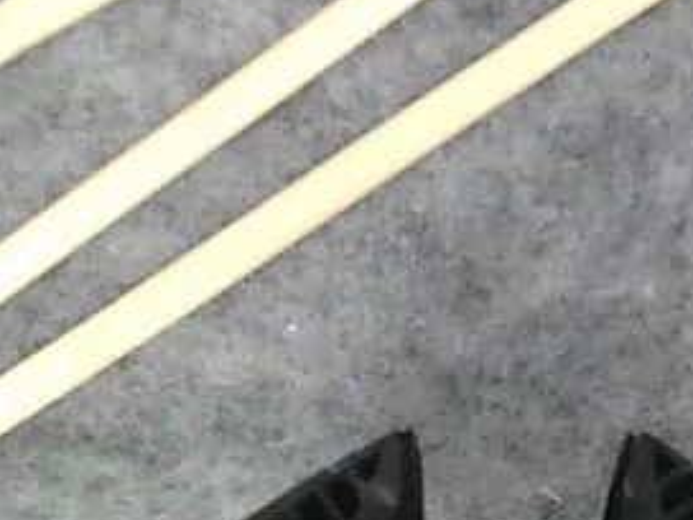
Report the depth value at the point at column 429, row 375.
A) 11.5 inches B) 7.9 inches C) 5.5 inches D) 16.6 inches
C
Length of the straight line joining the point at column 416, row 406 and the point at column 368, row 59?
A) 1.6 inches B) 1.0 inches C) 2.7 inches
A
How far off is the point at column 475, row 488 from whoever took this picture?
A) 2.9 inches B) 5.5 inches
B
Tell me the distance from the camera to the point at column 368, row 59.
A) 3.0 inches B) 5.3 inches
B
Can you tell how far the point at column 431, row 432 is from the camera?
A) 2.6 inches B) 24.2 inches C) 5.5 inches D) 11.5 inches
C
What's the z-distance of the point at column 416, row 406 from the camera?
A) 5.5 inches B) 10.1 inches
A
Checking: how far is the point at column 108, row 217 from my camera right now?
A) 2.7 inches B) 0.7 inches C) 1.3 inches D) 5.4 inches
D
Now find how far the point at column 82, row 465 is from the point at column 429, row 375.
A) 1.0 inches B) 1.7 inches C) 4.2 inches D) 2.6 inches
B
